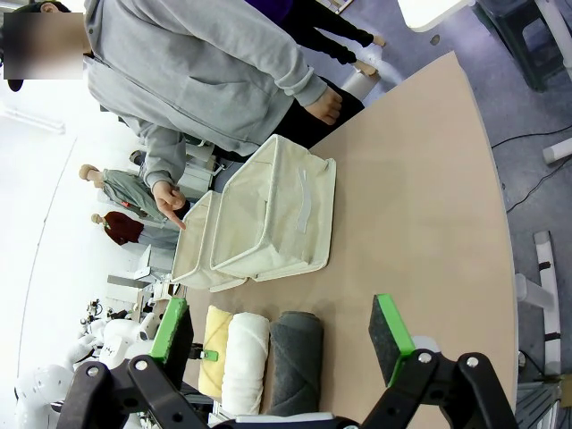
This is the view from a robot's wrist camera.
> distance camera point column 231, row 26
47.4 cm
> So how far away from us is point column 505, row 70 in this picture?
108.3 cm
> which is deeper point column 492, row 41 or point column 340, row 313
point column 492, row 41
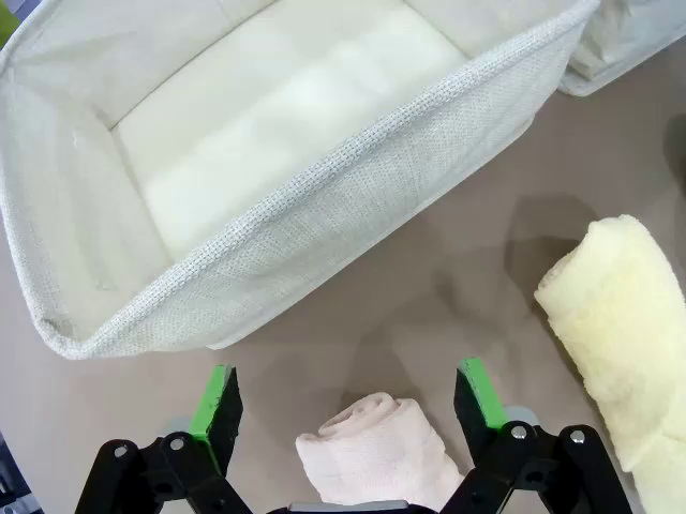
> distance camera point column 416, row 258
24.0 cm
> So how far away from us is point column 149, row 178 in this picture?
26.5 cm
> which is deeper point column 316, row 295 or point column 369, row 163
point column 316, row 295
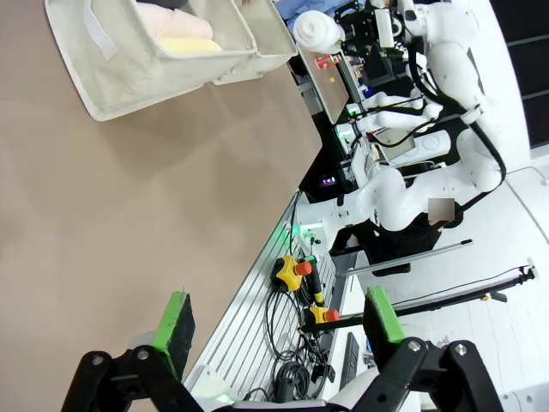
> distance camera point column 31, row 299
21.7 cm
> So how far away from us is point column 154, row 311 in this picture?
34.3 cm
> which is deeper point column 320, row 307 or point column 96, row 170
point column 320, row 307
